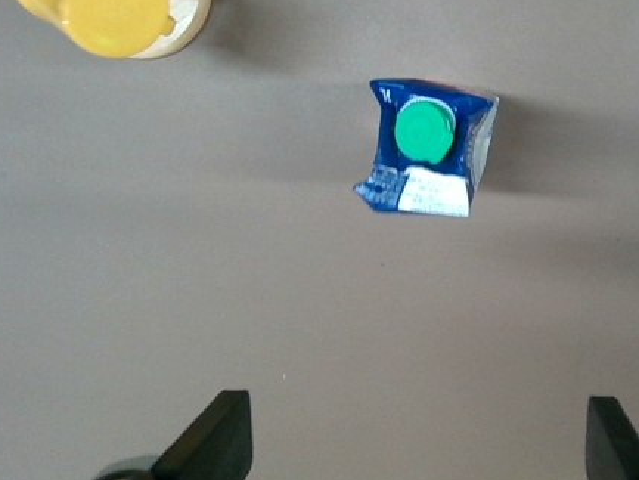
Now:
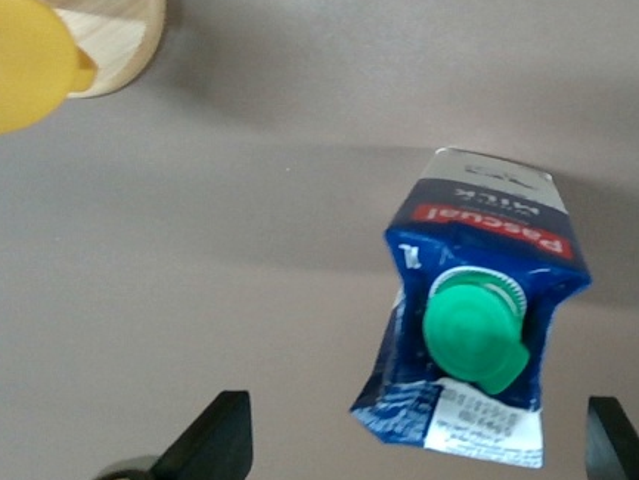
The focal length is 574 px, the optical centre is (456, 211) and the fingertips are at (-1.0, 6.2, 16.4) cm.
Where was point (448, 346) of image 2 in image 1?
[408, 139]
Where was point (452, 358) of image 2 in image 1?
[411, 147]
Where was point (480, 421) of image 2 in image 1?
[430, 190]
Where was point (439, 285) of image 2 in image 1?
[403, 111]
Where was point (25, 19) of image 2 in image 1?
out of view
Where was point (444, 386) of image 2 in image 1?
[409, 175]
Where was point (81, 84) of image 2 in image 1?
[166, 30]
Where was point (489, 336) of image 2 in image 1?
[432, 131]
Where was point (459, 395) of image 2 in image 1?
[418, 179]
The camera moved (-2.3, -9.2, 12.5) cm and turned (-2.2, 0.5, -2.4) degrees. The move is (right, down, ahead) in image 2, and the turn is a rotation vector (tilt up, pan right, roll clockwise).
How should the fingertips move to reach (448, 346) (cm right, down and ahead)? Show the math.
Match in image 1: (408, 139)
Lens distortion: small
Corrected for the turn = (408, 139) rotated by (2.2, -0.5, 2.4) degrees = (406, 114)
Parallax in y = 114 − 346 = -232 px
Pixels from centre = 114 − 211 = -97 px
Depth = (focal length × move down − pixels from centre × move ahead) ÷ parallax = (574 × (-9.2) − (-97) × 12.5) ÷ (-232) = (-5280.8 − (-1212.5)) ÷ (-232) = -4068.3 ÷ (-232) = 17.5 cm
Right of the camera = (x − centre x) × depth ÷ focal length = (448 − 456) × 17.5 ÷ 574 = -0.2 cm
Down from the camera = (y − centre y) × depth ÷ focal length = (346 − 211) × 17.5 ÷ 574 = 4.1 cm
From the fingertips = (right, down, depth) − fingertips = (-0.2, 4.1, 17.5) − (-1.0, 6.2, 16.4) = (0.8, -2.1, 1.1) cm
Between the fingers? no
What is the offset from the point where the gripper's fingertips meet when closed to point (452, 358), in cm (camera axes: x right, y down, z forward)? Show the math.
Match in image 1: (411, 147)
Lens distortion: small
Corrected for the turn = (411, 147) rotated by (2.2, -0.5, 2.4) degrees = (409, 123)
Parallax in y = 123 − 358 = -235 px
Pixels from centre = 123 − 211 = -88 px
Depth = (focal length × move down − pixels from centre × move ahead) ÷ parallax = (574 × (-9.2) − (-88) × 12.5) ÷ (-235) = (-5280.8 − (-1100)) ÷ (-235) = -4180.8 ÷ (-235) = 17.8 cm
Right of the camera = (x − centre x) × depth ÷ focal length = (452 − 456) × 17.8 ÷ 574 = -0.1 cm
Down from the camera = (y − centre y) × depth ÷ focal length = (358 − 211) × 17.8 ÷ 574 = 4.6 cm
From the fingertips = (right, down, depth) − fingertips = (-0.1, 4.6, 17.8) − (-1.0, 6.2, 16.4) = (0.9, -1.6, 1.4) cm
Between the fingers? no
